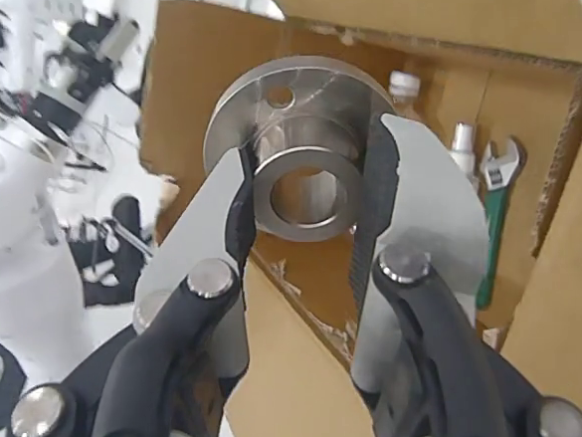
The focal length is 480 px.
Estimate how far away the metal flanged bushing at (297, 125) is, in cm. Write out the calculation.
Real size ≈ 4.7 cm
Opposite edges: (263, 229), (320, 58)
Size in pixels = √((320 - 263)² + (229 - 58)²) = 180 px
Depth = focal length × real size / size in pixels = 480 × 4.7 / 180 = 12.5 cm
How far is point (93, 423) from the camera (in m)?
0.072
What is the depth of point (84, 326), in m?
0.576
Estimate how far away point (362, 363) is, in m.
0.093
